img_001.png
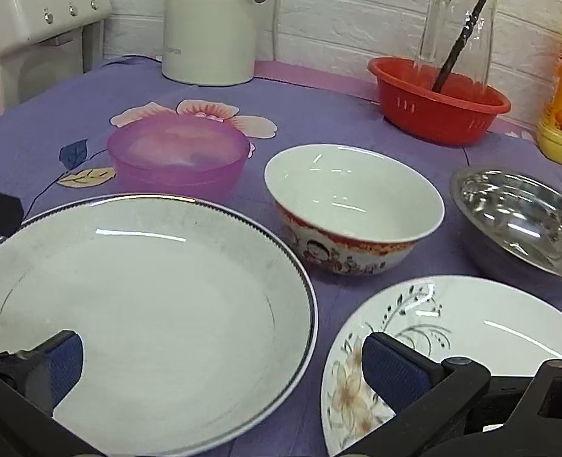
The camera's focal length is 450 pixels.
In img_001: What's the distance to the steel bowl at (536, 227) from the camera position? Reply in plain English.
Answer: The distance between the lens and the steel bowl at (536, 227) is 323 mm.
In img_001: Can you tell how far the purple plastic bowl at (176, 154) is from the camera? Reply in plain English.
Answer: The purple plastic bowl at (176, 154) appears at a camera distance of 345 mm.
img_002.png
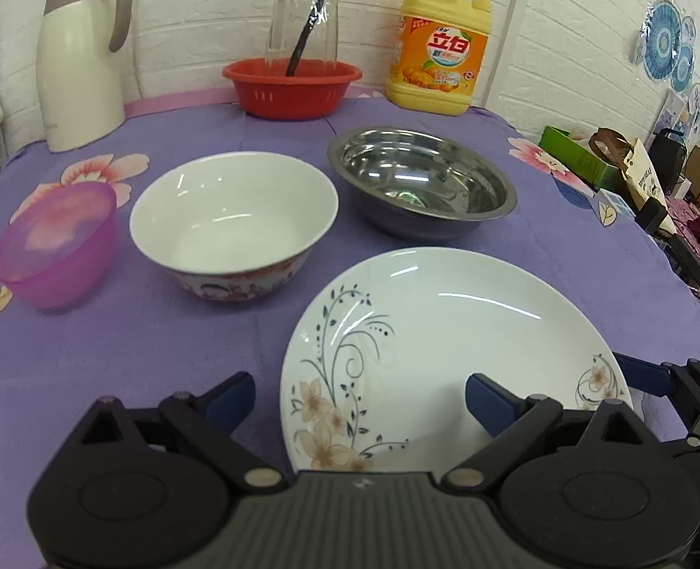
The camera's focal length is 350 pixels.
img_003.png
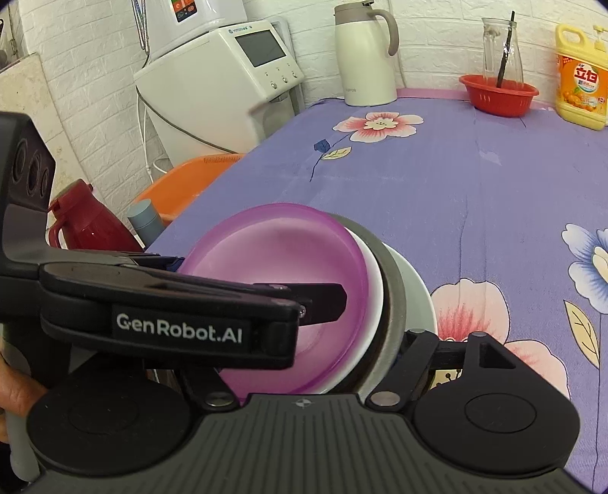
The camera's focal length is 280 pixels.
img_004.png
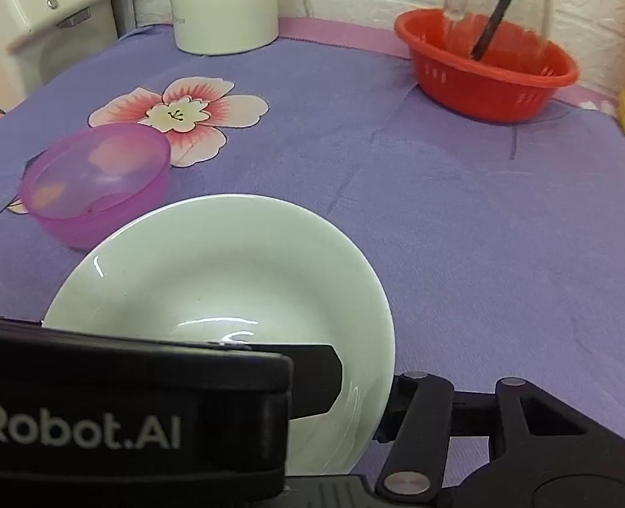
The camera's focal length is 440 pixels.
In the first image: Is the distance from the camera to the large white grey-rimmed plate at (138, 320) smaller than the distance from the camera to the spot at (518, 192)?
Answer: yep
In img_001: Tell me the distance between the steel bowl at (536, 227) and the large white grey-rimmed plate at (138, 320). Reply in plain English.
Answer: A string stretched from the steel bowl at (536, 227) to the large white grey-rimmed plate at (138, 320) would measure 299 mm.
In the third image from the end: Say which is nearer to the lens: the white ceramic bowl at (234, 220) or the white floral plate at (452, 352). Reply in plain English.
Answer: Of the white ceramic bowl at (234, 220) and the white floral plate at (452, 352), the shallower in depth is the white floral plate.
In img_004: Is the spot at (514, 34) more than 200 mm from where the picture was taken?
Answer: yep
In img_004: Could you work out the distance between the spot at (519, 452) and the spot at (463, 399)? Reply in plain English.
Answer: In the real scene, the spot at (519, 452) and the spot at (463, 399) are separated by 36 mm, point to point.
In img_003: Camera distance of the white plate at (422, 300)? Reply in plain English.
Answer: The photo places the white plate at (422, 300) at a depth of 120 mm.
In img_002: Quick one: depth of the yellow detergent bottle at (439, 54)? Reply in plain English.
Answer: The distance from the camera to the yellow detergent bottle at (439, 54) is 426 mm.
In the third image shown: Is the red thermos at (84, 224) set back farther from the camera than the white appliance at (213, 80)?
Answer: nope
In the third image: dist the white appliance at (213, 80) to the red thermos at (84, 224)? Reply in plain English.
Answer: A straight line from the white appliance at (213, 80) to the red thermos at (84, 224) would be 452 mm long.
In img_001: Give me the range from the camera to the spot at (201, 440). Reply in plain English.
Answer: The spot at (201, 440) has a depth from the camera of 153 mm.
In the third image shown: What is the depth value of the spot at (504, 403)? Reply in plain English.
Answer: The spot at (504, 403) sits 45 mm from the camera.
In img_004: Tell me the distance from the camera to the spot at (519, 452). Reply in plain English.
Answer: In camera coordinates, the spot at (519, 452) has a depth of 64 mm.
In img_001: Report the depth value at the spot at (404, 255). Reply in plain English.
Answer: The spot at (404, 255) appears at a camera distance of 254 mm.
